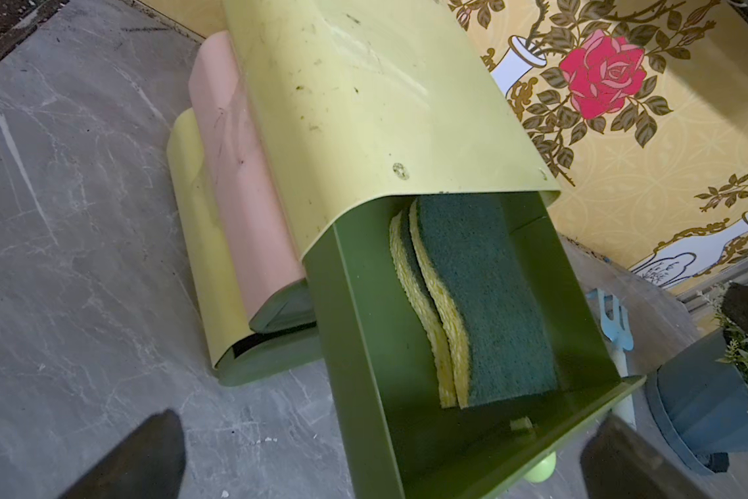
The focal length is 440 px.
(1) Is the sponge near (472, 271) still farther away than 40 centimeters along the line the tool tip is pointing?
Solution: no
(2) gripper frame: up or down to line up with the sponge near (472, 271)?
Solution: down
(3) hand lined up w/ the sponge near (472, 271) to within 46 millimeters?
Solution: no
